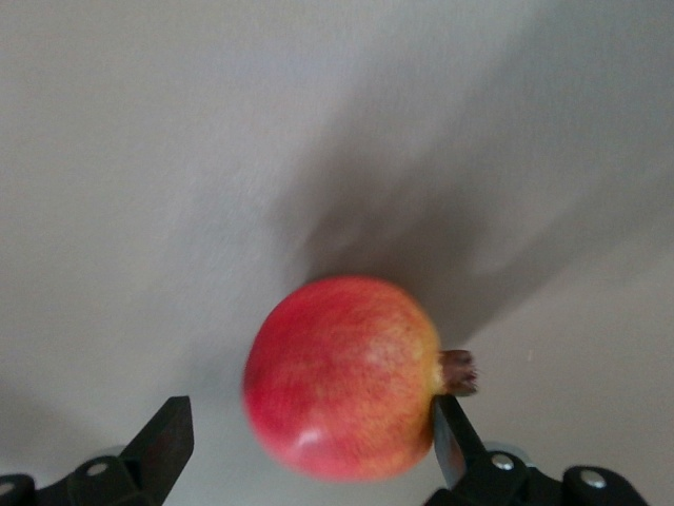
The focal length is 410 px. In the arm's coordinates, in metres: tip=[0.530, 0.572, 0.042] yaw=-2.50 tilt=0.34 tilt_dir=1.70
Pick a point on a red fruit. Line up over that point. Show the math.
Red fruit: pixel (348, 368)
Spot straight below the gripper: (312, 403)
Offset right in the picture ~ 0.017 m
Offset up in the picture ~ 0.034 m
Picture right, in the arm's axes = (cos(yaw), sin(yaw)) = (cos(-2.50), sin(-2.50)) = (-0.801, -0.598)
Picture up, in the arm's axes = (-sin(yaw), cos(yaw)) = (0.598, -0.801)
Move = offset right * picture right + offset up * picture up = 0.017 * (-0.801, -0.598) + 0.034 * (0.598, -0.801) = (0.007, -0.037) m
New position = tip + move = (0.530, 0.572) + (0.007, -0.037) = (0.537, 0.535) m
Length of the move = sqrt(0.007**2 + (-0.037)**2) = 0.038 m
Lined up before the move (within 0.02 m)? 0.038 >= 0.02, so no
